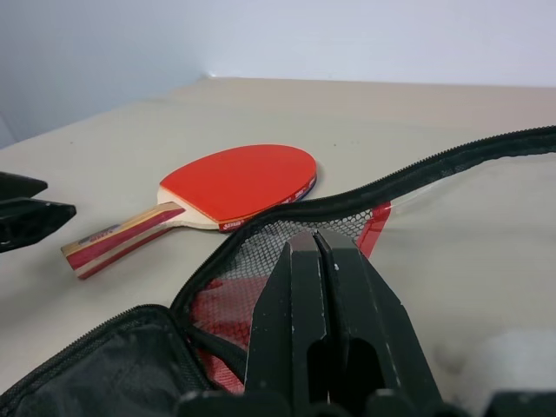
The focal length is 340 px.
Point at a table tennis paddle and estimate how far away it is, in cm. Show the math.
Location: (224, 187)
Edge pixels: (64, 255), (311, 156)
Apparent span = √((311 - 64)² + (255 - 156)²) = 266 px
Real span ≈ 23.2 cm
Depth = focal length × real span / apparent span = 340 × 23.2 / 266 = 29.7 cm
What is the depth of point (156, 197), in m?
0.344
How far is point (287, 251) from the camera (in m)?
0.082
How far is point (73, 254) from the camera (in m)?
0.247
